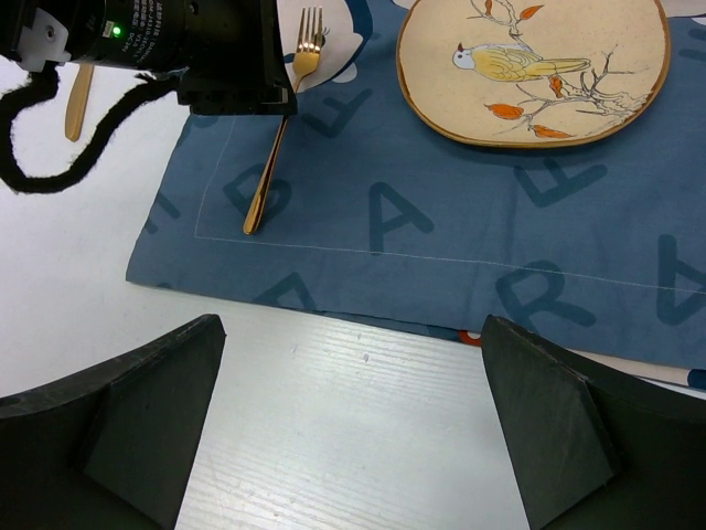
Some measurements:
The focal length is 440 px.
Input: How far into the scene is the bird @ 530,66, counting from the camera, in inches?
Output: 13.3 inches or so.
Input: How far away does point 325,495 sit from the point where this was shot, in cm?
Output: 27.4 centimetres, roughly.
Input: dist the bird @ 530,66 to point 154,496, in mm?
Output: About 368 millimetres apart.
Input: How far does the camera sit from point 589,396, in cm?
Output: Close to 8.0 centimetres.
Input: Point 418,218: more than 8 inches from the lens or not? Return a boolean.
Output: True
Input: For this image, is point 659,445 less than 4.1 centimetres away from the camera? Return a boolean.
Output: False
